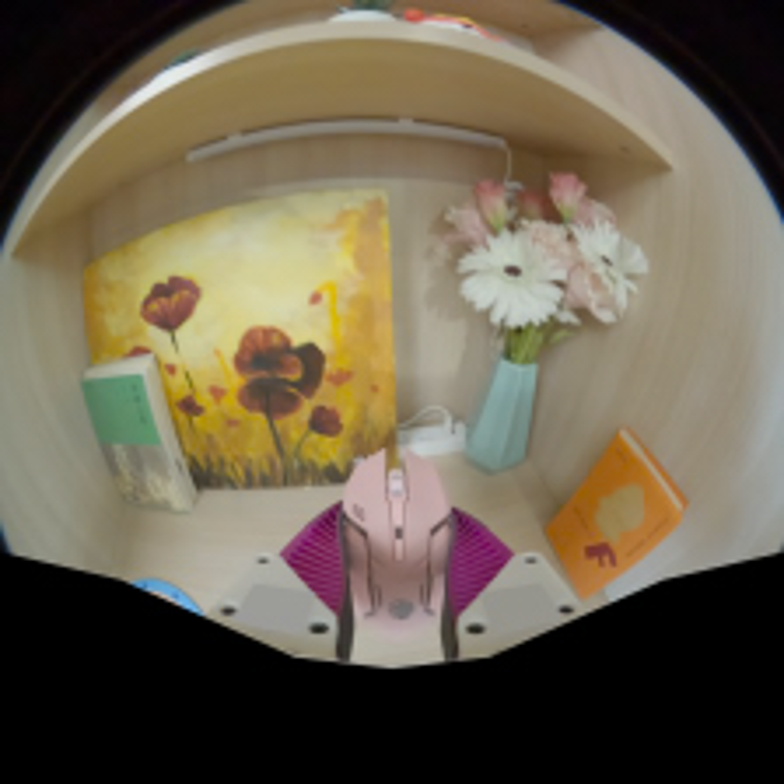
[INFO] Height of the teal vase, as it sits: 0.193m
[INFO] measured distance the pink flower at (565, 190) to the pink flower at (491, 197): 0.082m
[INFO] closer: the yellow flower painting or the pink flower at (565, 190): the pink flower
